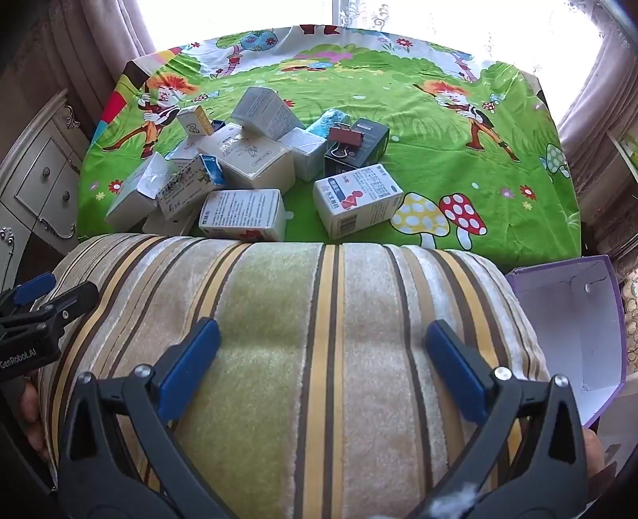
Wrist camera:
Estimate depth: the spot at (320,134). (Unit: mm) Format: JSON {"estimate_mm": 258}
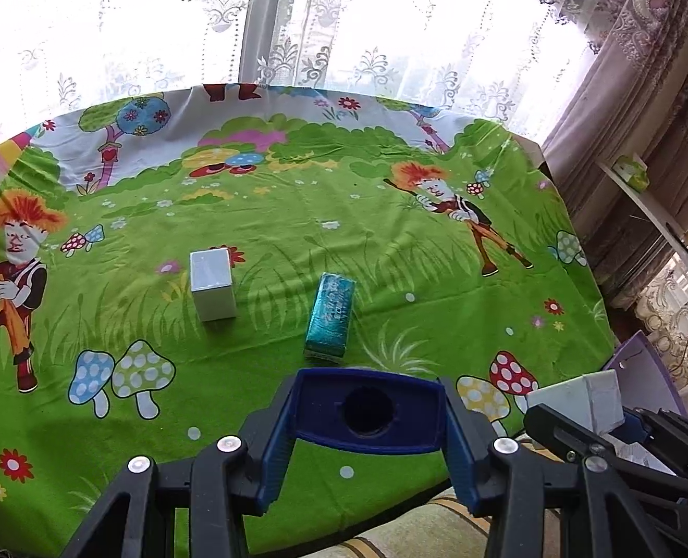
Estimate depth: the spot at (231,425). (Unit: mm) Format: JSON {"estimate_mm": 202}
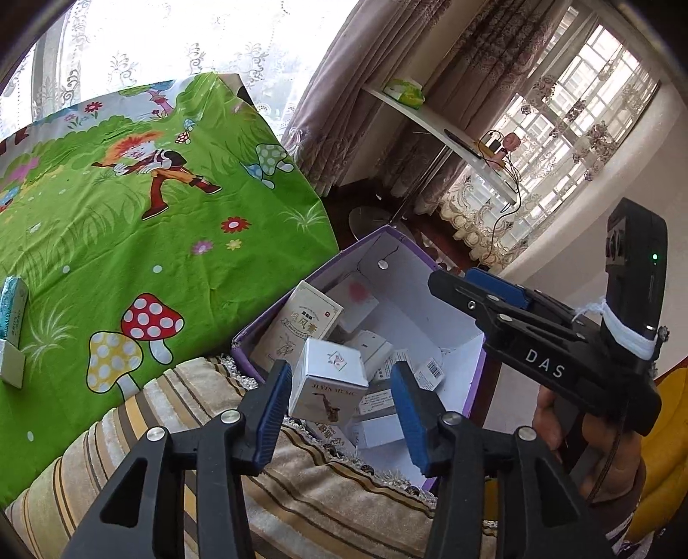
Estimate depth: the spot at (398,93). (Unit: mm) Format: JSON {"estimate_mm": 715}
